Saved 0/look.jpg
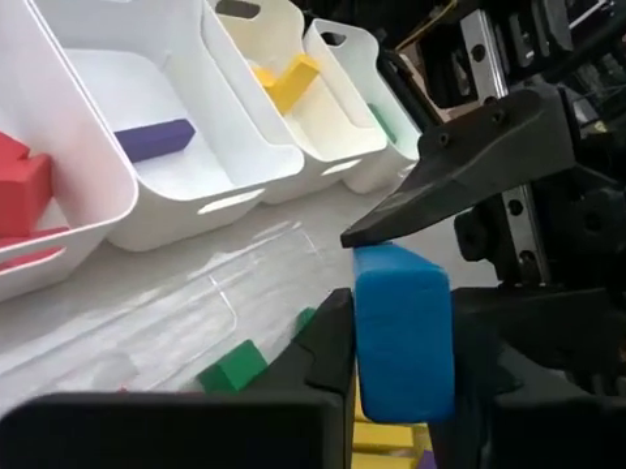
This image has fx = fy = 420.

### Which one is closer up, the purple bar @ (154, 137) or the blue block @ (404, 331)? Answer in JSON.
{"estimate": "blue block"}

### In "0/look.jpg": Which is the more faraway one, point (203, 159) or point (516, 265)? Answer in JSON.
{"estimate": "point (203, 159)"}

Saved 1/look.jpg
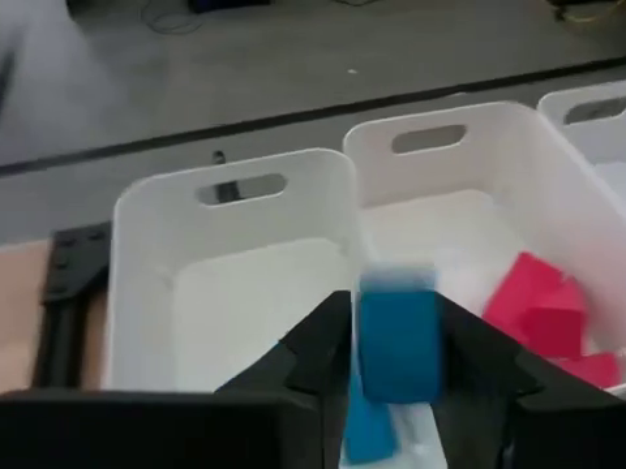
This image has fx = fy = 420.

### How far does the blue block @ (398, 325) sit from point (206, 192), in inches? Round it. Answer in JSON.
{"estimate_in": 8}

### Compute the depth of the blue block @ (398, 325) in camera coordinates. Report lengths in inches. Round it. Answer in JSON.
{"estimate_in": 3}

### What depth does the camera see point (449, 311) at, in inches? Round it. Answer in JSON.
{"estimate_in": 3}

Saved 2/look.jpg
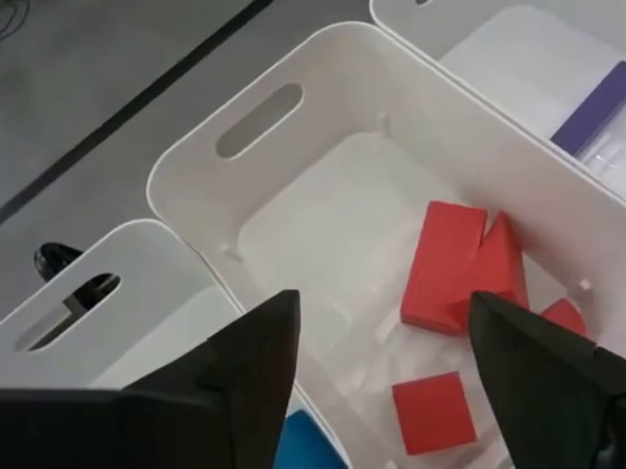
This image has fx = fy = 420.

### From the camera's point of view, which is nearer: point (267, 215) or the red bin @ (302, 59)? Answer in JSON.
{"estimate": "red bin @ (302, 59)"}

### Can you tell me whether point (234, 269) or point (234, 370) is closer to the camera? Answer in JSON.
{"estimate": "point (234, 370)"}

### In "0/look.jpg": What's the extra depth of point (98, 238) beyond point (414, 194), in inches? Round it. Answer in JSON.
{"estimate_in": 4}

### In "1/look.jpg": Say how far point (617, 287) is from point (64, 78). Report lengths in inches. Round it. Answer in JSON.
{"estimate_in": 94}

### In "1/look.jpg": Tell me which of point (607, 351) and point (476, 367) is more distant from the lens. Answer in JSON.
{"estimate": "point (607, 351)"}

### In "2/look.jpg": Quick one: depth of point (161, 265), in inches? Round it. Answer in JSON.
{"estimate_in": 9}

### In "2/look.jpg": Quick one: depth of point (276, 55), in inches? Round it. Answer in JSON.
{"estimate_in": 60}

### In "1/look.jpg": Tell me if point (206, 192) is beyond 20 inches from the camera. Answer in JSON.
{"estimate": false}

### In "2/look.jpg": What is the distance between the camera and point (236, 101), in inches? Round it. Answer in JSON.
{"estimate_in": 8}

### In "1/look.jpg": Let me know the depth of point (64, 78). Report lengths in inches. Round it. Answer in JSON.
{"estimate_in": 81}

